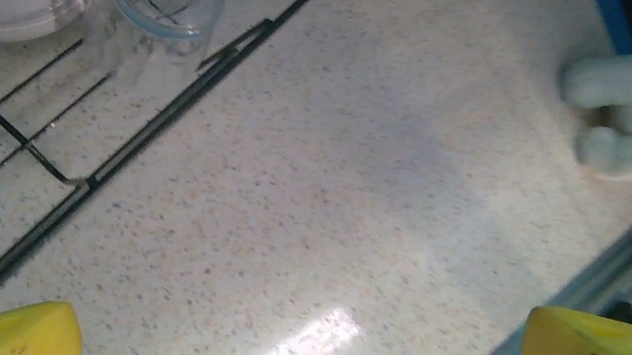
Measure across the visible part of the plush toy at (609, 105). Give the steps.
True size ~ 12.3 cm
Opposite edges: (609, 58), (609, 177)
Size in the image = 177 - 58 = 119 px
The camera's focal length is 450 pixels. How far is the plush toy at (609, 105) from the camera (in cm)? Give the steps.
Depth = focal length * true size / size in the image = 450 * 12.3 / 119 = 46.5 cm
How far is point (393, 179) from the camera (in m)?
0.375
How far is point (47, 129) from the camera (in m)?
0.272
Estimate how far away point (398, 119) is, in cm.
38.4
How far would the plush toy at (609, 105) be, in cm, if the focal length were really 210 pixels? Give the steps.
Depth = focal length * true size / size in the image = 210 * 12.3 / 119 = 21.7 cm
